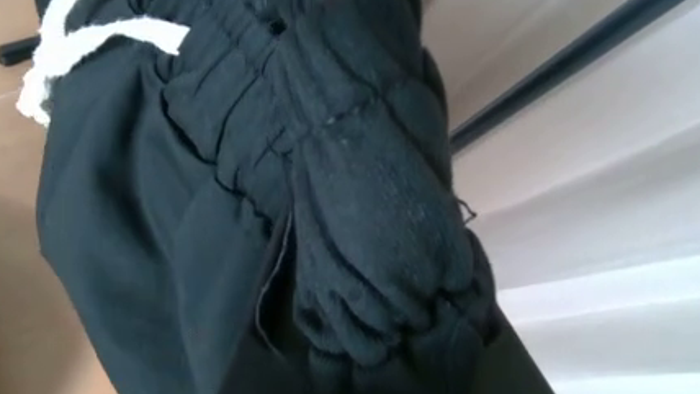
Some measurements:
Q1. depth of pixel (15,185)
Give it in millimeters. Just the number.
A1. 1116

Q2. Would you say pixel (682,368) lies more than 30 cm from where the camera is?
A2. Yes

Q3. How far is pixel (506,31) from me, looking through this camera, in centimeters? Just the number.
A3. 74.3

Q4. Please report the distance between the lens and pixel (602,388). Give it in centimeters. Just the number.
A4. 84.4

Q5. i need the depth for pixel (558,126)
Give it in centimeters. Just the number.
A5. 70.1

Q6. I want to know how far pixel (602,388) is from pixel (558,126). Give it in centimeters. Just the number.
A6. 43.7

